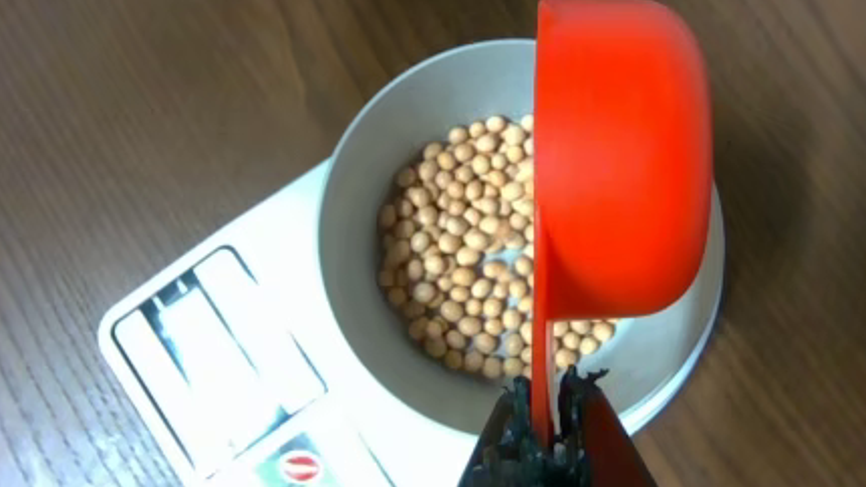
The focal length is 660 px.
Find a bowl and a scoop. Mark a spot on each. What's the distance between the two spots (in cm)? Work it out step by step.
Bowl: at (468, 85), depth ≈ 21.4 cm
Scoop: at (621, 81), depth ≈ 10.4 cm
Offset in the image plane ≈ 4.0 cm
Depth offset = 21.4 − 10.4 = 11.0 cm
Total distance = √(offset in the image plane² + depth offset²) = √(4.0² + 11.0²) = 11.7 cm
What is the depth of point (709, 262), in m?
0.200
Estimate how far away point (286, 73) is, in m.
0.281
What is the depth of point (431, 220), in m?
0.221
